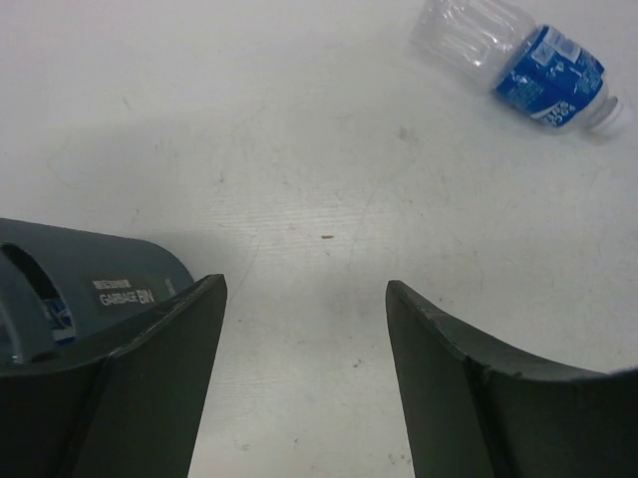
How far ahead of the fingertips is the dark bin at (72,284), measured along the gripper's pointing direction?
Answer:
approximately 3.6 cm
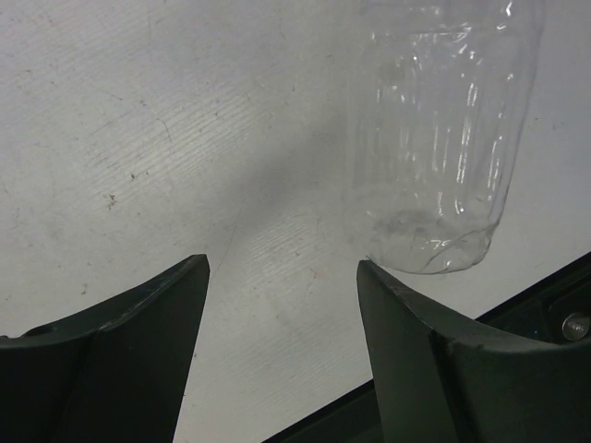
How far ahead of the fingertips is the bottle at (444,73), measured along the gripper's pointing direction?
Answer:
approximately 20.3 cm
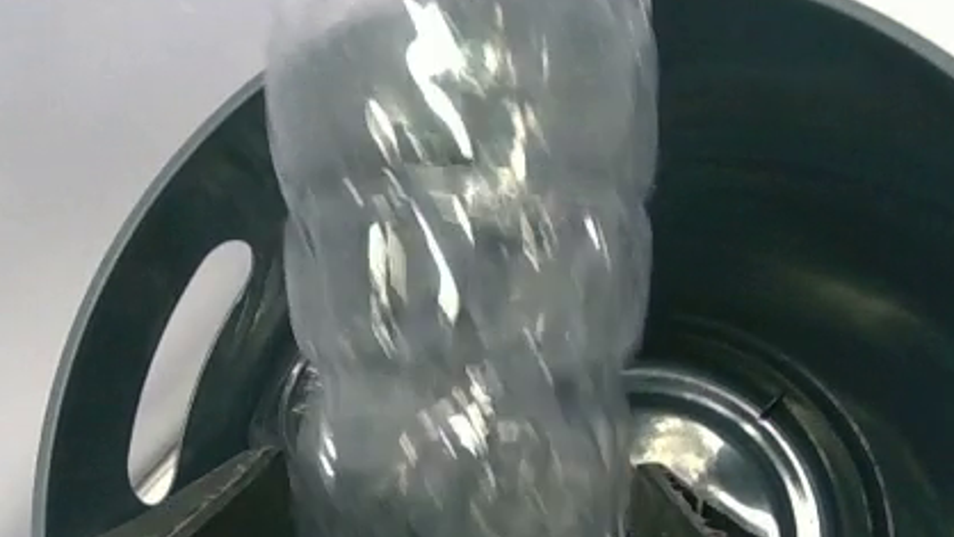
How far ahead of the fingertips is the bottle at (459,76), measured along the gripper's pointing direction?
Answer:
approximately 4.4 cm
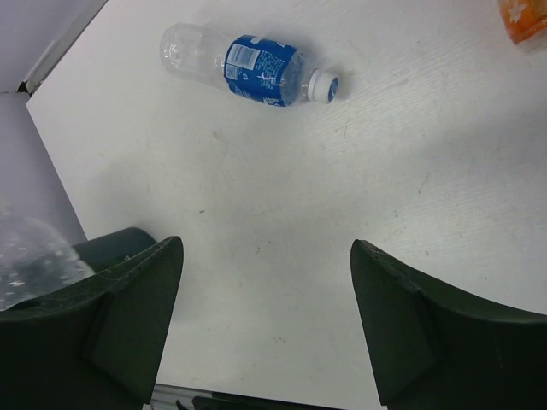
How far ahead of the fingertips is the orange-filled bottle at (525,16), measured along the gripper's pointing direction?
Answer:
approximately 15.9 cm
